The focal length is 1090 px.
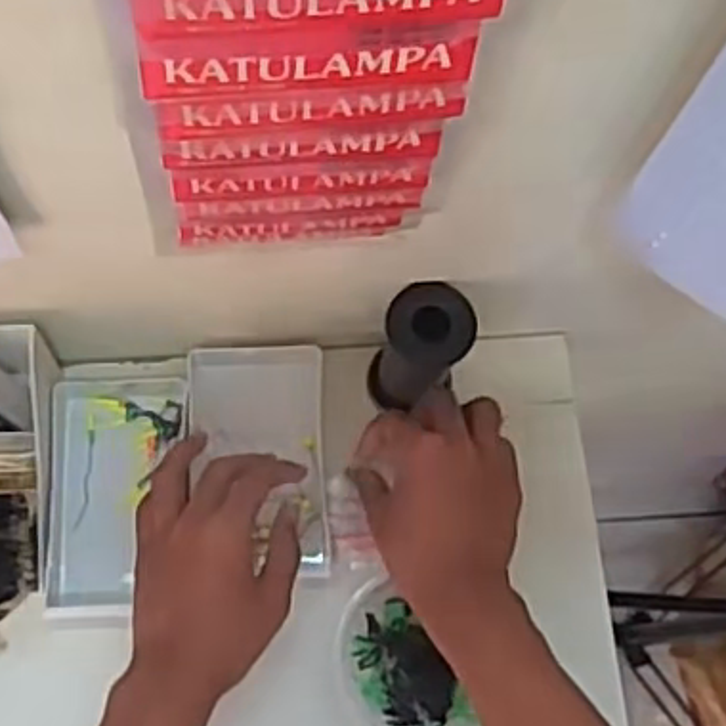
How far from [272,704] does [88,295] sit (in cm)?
26.9

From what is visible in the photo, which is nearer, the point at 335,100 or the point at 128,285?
the point at 335,100

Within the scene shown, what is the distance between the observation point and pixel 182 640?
0.53 metres

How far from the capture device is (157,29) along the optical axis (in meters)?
0.29

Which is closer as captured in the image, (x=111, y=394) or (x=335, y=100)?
(x=335, y=100)

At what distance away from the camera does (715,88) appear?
376mm

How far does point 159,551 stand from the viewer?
0.59 metres

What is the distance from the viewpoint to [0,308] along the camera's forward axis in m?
0.60

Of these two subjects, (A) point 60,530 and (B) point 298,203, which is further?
(A) point 60,530

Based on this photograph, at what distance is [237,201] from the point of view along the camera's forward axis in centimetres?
43.3

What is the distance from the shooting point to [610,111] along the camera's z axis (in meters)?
0.46

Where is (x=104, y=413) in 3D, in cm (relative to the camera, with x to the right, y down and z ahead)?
(-16.5, 3.2, 68.7)

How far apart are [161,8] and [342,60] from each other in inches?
2.34

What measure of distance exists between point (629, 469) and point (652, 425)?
70 mm

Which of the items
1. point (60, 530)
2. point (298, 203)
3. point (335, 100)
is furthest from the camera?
point (60, 530)

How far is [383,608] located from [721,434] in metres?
0.67

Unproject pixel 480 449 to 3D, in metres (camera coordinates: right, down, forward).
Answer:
(0.063, 0.046, 0.610)

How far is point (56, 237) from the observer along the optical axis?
1.679 feet

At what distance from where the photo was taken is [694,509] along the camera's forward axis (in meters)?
1.36

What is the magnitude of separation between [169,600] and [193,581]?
1.5cm

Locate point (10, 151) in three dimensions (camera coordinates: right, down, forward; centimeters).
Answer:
(-14.4, -8.6, 43.0)

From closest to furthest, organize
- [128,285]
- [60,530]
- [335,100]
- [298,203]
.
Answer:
1. [335,100]
2. [298,203]
3. [128,285]
4. [60,530]

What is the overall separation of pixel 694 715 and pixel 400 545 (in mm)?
851
